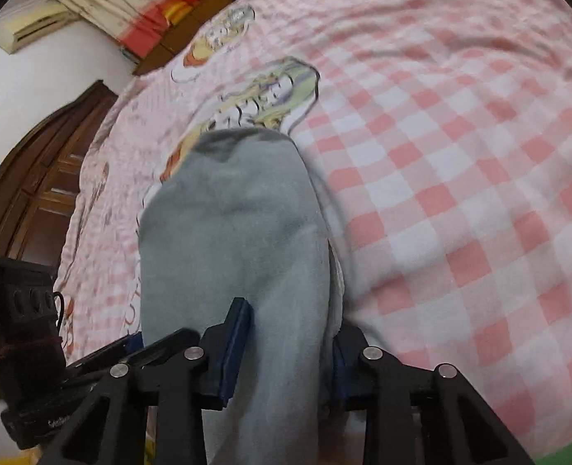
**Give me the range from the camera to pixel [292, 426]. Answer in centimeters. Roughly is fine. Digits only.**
7

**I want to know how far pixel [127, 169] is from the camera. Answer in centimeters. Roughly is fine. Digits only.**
58

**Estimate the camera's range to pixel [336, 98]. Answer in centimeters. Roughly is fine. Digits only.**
18

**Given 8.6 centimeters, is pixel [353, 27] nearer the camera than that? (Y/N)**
N

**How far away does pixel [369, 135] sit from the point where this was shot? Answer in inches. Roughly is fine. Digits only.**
6

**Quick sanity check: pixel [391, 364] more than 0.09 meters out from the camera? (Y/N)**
N

